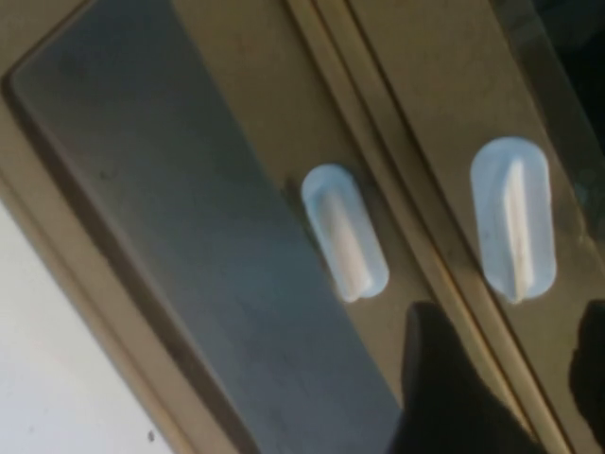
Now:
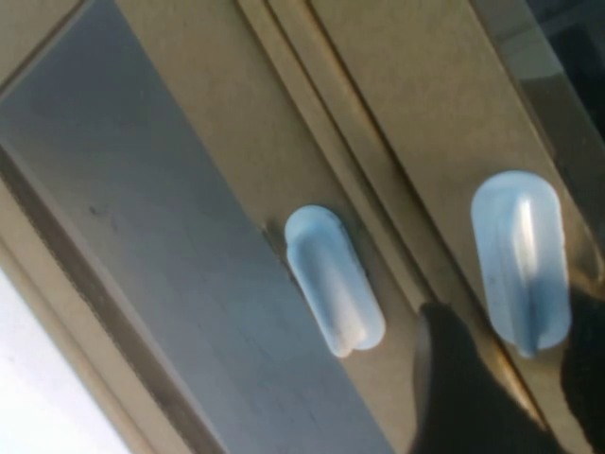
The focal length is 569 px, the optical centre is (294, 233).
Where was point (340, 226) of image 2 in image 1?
[354, 183]
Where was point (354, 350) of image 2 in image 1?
[359, 297]
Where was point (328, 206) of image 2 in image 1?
[344, 165]
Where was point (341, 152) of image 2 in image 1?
[360, 115]
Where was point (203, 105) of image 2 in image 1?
[231, 67]
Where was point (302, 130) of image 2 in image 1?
[325, 93]
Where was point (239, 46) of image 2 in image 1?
[270, 13]
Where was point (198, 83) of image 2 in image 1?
[227, 47]
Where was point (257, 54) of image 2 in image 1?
[287, 21]
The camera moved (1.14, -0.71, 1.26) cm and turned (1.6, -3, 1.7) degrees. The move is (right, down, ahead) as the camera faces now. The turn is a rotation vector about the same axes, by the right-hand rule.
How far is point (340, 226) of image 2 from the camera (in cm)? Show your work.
Match in image 1: (354, 183)
Lens distortion: small
With the camera's turn undone = (354, 183) rotated by (-1.6, 3, -1.7) degrees = (383, 196)
Shift in x = 383 - 340 = 43 px
Pixels from centre = 383 - 294 = 89 px
Depth = (focal length × move right - pixels from centre × move ahead) / shift = (569 × 1.14 - 89 × 1.26) / 43 = (648.66 - 112.14) / 43 = 536.52 / 43 = 12.5 cm
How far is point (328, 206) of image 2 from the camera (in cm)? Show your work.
Match in image 1: (344, 165)
Lens distortion: small
With the camera's turn undone = (344, 165) rotated by (-1.6, 3, -1.7) degrees = (372, 179)
Shift in x = 372 - 328 = 44 px
Pixels from centre = 372 - 294 = 78 px
Depth = (focal length × move right - pixels from centre × move ahead) / shift = (569 × 1.14 - 78 × 1.26) / 44 = (648.66 - 98.28) / 44 = 550.38 / 44 = 12.5 cm
